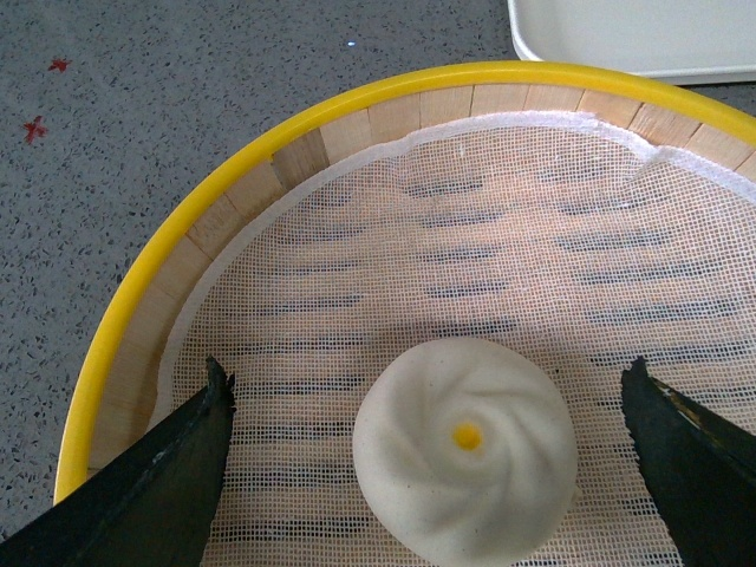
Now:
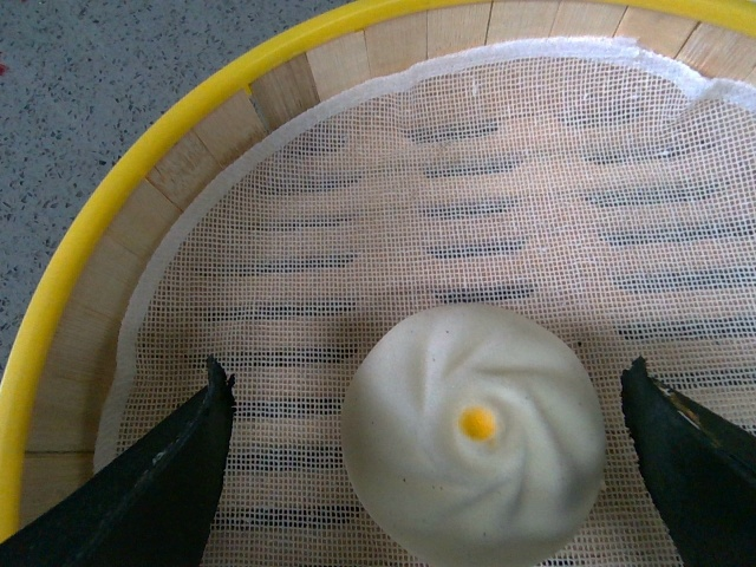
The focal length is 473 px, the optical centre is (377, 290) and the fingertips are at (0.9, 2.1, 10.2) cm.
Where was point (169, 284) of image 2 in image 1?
[200, 323]
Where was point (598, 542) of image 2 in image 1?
[577, 544]
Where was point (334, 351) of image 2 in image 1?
[345, 380]
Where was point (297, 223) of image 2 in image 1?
[310, 269]
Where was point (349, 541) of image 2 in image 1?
[360, 548]
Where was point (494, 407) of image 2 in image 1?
[482, 424]
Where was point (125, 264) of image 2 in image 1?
[165, 306]
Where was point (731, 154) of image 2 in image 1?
[680, 206]
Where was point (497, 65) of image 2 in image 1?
[481, 132]
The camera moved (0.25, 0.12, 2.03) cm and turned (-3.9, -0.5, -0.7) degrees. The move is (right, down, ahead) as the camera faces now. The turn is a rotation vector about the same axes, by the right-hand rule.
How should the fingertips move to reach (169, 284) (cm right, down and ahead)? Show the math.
In image 1: (200, 323)
Lens distortion: small
Corrected for the turn = (200, 323) rotated by (3.9, 0.5, 0.7) degrees = (205, 289)
Shift in x = 205 - 169 = 36 px
Pixels from centre = 205 - 377 = -172 px
Depth = (focal length * move right - pixels from centre * move ahead) / shift = (473 * 0.25 - (-172) * 2.03) / 36 = (118.25 - (-349.16)) / 36 = 467.41 / 36 = 13.0 cm
Right of the camera = (x - centre x) * depth / focal length = (169 - 377) * 13.0 / 473 = -5.7 cm
Down from the camera = (y - centre y) * depth / focal length = (284 - 290) * 13.0 / 473 = -0.2 cm
Offset = (right, down, depth) - fingertips = (-5.7, -0.2, 13.0) - (0.9, 2.1, 10.2) = (-6.6, -2.3, 2.8) cm
Between the fingers? no
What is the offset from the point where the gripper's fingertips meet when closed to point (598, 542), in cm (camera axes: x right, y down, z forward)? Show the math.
In image 1: (577, 544)
Lens distortion: small
Corrected for the turn = (577, 544) rotated by (3.9, 0.5, 0.7) degrees = (572, 507)
Shift in y = 507 - 542 = -35 px
Pixels from centre = 507 - 290 = 217 px
Depth = (focal length * move down - pixels from centre * move ahead) / shift = (473 * 0.12 - 217 * 2.03) / (-35) = (56.76 - 440.51) / (-35) = -383.75 / (-35) = 11.0 cm
Right of the camera = (x - centre x) * depth / focal length = (598 - 377) * 11.0 / 473 = 5.1 cm
Down from the camera = (y - centre y) * depth / focal length = (542 - 290) * 11.0 / 473 = 5.9 cm
Offset = (right, down, depth) - fingertips = (5.1, 5.9, 11.0) - (0.9, 2.1, 10.2) = (4.2, 3.8, 0.8) cm
Between the fingers? no
